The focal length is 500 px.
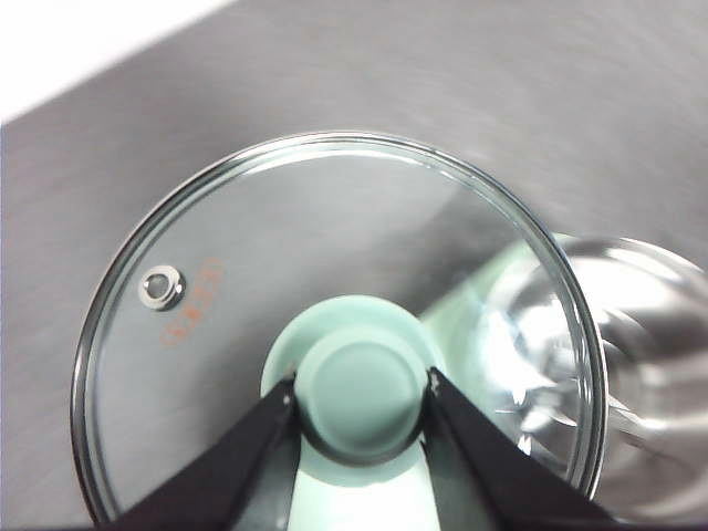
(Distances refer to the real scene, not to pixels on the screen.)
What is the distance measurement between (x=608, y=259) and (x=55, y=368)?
424mm

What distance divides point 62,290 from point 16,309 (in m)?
0.039

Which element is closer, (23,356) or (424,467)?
(424,467)

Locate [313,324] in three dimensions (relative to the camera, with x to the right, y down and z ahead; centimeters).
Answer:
(-1.2, 1.4, 11.9)

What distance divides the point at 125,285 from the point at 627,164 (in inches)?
18.37

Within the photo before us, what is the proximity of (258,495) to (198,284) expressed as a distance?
0.268ft

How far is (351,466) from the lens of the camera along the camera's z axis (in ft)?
0.344

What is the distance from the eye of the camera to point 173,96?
1.585 ft

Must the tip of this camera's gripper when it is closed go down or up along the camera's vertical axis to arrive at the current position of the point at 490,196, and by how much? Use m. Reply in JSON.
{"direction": "up", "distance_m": 0.052}

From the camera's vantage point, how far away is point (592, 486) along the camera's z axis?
5.75 inches

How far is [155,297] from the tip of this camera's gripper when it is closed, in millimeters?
68

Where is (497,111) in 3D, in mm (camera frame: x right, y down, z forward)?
(130, -150, 487)

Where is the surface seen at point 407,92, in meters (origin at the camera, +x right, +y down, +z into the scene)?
(0.044, -0.170, 0.491)

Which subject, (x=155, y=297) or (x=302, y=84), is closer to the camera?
(x=155, y=297)

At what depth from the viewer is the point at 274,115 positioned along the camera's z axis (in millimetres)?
481

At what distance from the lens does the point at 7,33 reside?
40.3 centimetres

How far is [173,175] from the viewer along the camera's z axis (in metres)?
0.458

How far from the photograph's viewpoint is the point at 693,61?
0.512 m

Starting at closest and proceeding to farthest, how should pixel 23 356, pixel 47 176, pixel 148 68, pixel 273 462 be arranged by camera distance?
1. pixel 273 462
2. pixel 23 356
3. pixel 47 176
4. pixel 148 68

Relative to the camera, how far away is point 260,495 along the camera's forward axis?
0.282 feet

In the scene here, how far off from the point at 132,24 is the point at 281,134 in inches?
6.93

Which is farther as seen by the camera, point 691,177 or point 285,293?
point 691,177

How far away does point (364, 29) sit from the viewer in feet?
1.689

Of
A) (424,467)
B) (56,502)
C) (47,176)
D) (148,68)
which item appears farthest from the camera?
(148,68)

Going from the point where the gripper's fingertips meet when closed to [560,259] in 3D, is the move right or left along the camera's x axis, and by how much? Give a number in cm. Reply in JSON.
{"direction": "right", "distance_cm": 6.1}

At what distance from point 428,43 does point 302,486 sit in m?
0.487

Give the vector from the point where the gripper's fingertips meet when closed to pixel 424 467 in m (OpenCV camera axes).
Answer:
(0.015, 0.023, 0.008)
